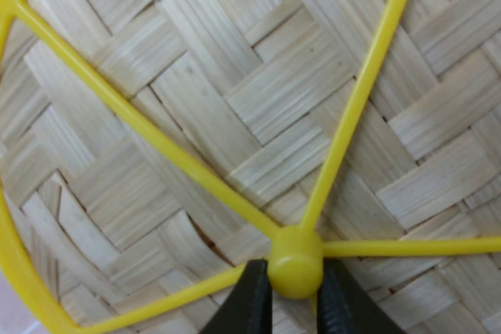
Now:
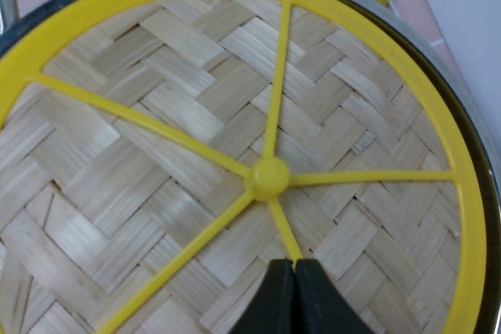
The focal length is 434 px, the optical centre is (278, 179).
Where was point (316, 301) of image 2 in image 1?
on the gripper
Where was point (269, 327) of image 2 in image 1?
on the gripper
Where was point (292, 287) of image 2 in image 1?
on the gripper
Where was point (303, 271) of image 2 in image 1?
on the gripper
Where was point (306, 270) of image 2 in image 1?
on the gripper
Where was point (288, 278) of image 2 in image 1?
on the gripper
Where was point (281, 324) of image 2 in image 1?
on the gripper
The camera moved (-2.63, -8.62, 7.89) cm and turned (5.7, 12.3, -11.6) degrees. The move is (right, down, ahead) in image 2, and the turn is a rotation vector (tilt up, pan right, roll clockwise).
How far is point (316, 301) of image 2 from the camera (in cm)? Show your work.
Same point in image 1: it moves with the camera, so can't triangulate
Estimated depth: about 9.1 cm
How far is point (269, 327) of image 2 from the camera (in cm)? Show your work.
Same point in image 1: it moves with the camera, so can't triangulate
Estimated depth: about 8.2 cm
